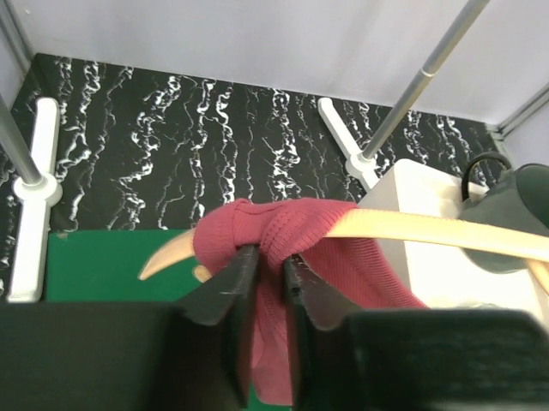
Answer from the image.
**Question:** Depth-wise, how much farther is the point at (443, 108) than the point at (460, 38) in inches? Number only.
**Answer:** 17.3

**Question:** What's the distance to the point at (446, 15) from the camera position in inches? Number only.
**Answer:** 25.8

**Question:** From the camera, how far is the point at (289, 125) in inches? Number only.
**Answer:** 28.9

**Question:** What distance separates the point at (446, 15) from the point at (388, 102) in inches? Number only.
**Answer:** 9.1

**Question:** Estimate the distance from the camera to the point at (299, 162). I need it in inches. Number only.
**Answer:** 27.1

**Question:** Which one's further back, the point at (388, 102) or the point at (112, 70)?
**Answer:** point at (388, 102)

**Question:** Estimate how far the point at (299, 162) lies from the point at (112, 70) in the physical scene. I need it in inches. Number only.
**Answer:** 17.1

